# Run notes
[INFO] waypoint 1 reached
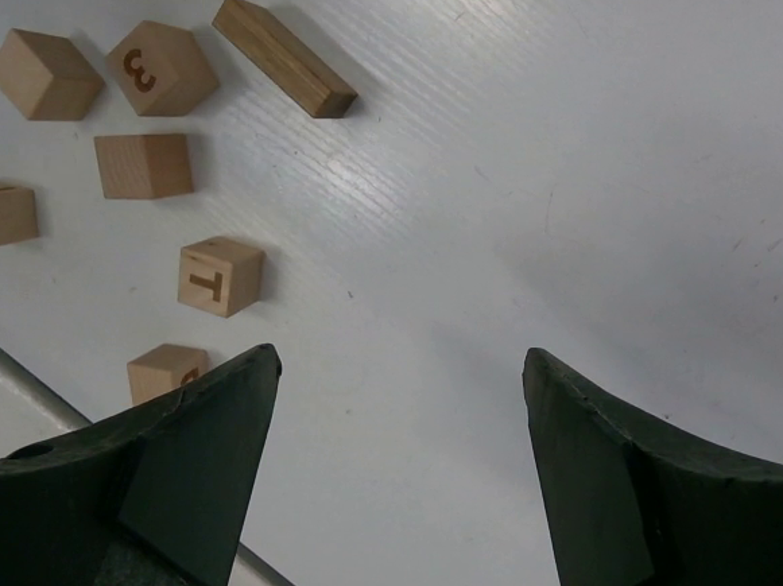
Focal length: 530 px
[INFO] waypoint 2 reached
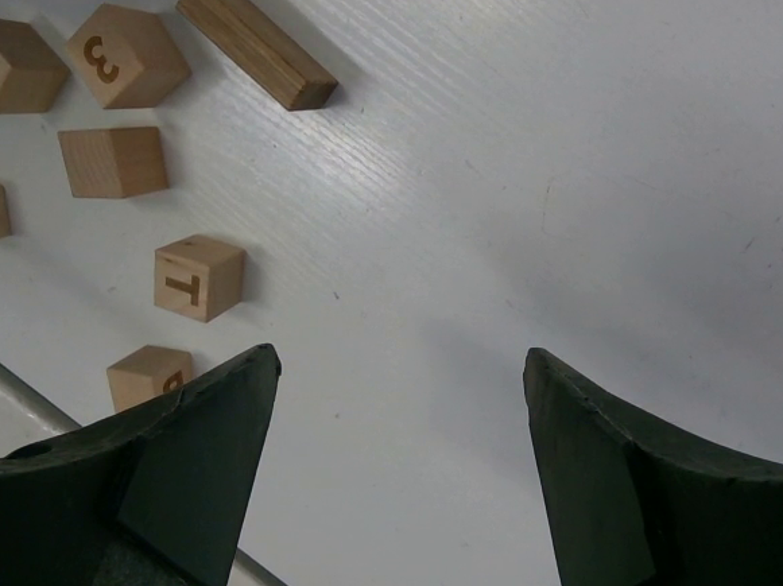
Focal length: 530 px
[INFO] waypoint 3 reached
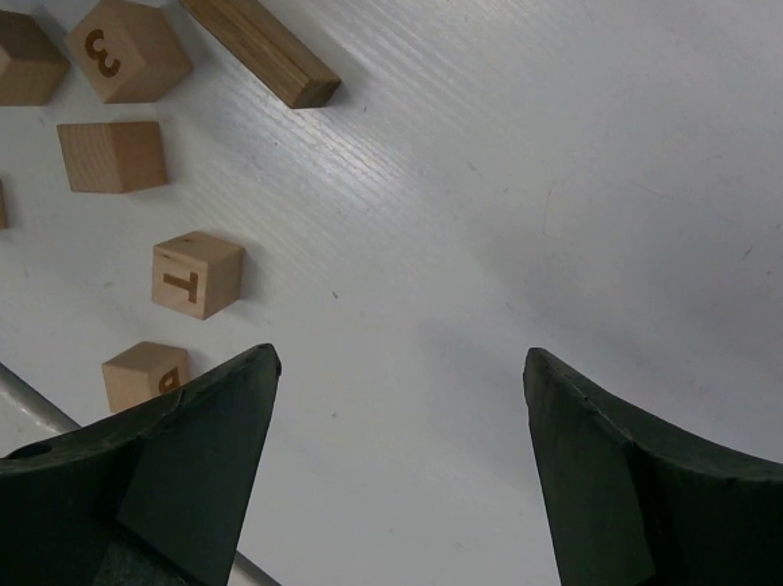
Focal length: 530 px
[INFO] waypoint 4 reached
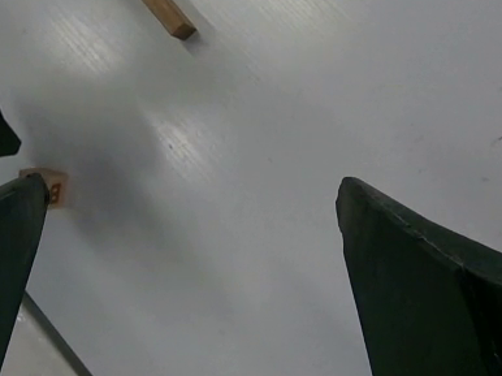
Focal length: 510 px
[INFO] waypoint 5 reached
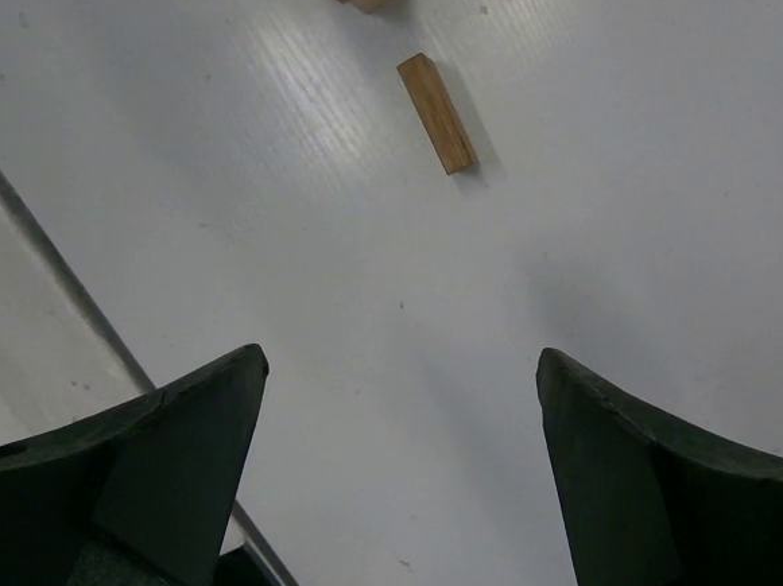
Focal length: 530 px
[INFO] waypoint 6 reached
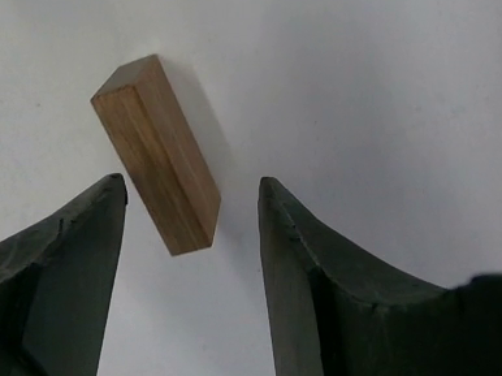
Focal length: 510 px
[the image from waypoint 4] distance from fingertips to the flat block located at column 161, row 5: 271 millimeters.
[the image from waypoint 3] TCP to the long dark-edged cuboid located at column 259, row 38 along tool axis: 115 millimeters.
